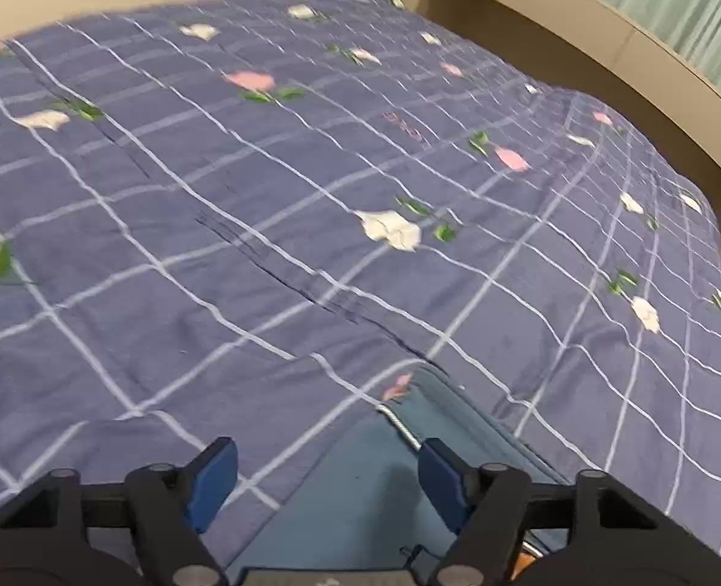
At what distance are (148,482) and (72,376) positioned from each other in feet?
0.407

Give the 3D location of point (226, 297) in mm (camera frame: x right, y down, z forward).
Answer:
(-69, 2, 226)

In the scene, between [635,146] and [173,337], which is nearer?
[173,337]

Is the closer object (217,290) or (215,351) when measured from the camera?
(215,351)

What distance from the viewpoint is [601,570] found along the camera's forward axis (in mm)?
51

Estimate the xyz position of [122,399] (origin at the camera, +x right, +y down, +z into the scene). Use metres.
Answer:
(-0.101, 0.044, 0.169)

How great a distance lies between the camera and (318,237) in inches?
10.98

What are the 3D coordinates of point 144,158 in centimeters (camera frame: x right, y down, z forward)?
(-14.6, -9.5, 27.5)

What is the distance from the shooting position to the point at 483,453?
0.622ft

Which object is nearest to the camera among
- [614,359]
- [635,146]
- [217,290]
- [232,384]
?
[232,384]

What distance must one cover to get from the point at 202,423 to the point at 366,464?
0.069 m

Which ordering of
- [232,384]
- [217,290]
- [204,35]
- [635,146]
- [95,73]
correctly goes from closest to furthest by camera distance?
[232,384] → [217,290] → [95,73] → [204,35] → [635,146]

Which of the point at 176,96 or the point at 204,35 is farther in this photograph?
the point at 204,35

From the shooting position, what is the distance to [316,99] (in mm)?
410

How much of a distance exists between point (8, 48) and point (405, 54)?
56.3 cm

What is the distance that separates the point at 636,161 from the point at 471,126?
411 mm

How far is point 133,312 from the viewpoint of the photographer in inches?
7.83

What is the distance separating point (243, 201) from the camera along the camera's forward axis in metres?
0.281

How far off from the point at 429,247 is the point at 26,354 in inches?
9.72

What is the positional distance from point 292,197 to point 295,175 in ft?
0.084

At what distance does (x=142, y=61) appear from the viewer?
14.66 inches

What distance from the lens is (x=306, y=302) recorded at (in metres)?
0.238

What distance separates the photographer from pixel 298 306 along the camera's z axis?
23.5 cm
